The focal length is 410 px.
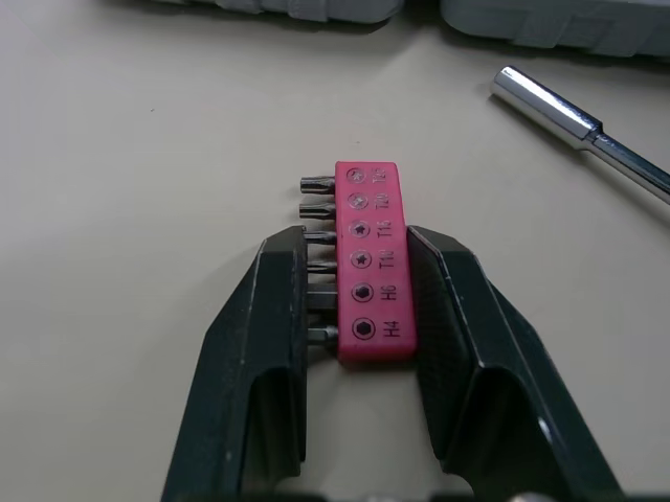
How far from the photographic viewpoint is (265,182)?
10.8 centimetres

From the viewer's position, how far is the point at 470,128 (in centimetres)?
11.9

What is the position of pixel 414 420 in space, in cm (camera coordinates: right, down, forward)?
(1.5, 3.4, 8.0)

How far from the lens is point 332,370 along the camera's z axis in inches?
3.34

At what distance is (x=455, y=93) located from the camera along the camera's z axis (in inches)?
4.92

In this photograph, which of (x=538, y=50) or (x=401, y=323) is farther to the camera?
(x=538, y=50)

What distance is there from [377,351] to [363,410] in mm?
12

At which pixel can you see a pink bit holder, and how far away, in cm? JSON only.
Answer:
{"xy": [373, 261], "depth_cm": 9.0}

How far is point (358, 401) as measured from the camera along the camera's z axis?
8.2 cm

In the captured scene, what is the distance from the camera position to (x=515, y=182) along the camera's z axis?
111 millimetres

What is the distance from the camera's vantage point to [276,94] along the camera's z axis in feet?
0.405

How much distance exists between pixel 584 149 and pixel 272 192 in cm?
8.9

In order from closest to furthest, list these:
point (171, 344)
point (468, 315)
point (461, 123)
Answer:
1. point (468, 315)
2. point (171, 344)
3. point (461, 123)

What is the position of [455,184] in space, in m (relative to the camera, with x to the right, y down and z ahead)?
(0.032, -0.017, 0.108)

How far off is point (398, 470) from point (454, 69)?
0.116 metres

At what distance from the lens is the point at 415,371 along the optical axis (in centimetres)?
8.5

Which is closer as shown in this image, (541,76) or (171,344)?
(171,344)

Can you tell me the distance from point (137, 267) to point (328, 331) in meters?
0.049
